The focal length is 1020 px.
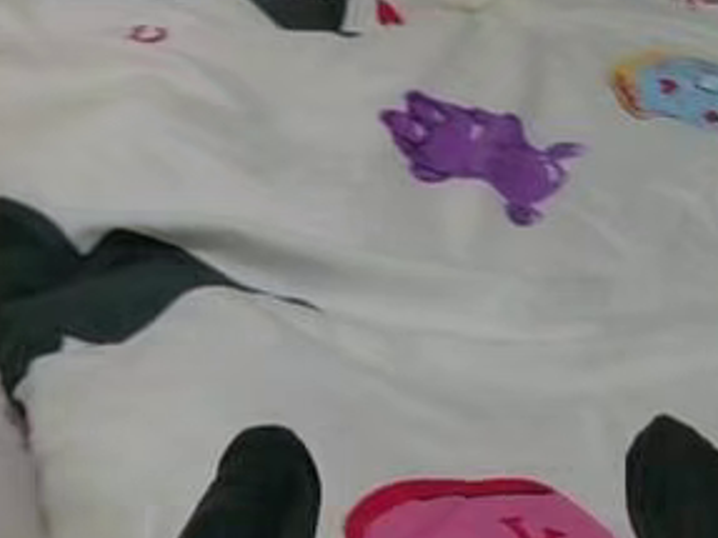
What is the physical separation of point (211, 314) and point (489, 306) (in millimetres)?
104

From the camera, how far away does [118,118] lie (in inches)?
17.74

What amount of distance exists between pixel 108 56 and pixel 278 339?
0.812ft

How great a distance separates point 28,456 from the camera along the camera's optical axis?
356mm

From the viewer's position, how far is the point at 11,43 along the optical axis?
548 millimetres

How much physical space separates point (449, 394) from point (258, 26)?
13.36 inches

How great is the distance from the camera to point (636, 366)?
36.0 cm

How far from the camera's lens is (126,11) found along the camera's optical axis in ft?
1.956

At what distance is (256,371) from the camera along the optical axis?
32.4 cm

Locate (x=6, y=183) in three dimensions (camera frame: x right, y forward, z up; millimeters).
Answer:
(-144, 417, 34)

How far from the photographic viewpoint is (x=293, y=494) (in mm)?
93

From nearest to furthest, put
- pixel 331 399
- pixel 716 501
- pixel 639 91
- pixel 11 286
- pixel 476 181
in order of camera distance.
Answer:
pixel 716 501, pixel 331 399, pixel 11 286, pixel 476 181, pixel 639 91

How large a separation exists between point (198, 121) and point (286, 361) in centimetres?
17.4

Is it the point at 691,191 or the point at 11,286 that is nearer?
the point at 11,286

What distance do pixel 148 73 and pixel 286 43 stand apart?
0.104 meters

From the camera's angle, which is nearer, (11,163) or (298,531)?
(298,531)

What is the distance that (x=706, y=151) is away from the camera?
0.539m

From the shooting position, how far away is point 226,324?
0.346 meters

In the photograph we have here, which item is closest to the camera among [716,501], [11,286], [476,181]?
[716,501]

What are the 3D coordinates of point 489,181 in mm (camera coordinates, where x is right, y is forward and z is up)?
(62, 482, 41)

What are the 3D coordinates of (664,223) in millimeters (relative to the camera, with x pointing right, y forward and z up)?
(143, 471, 21)

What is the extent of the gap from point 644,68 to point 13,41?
1.226 ft

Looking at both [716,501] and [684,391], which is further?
[684,391]
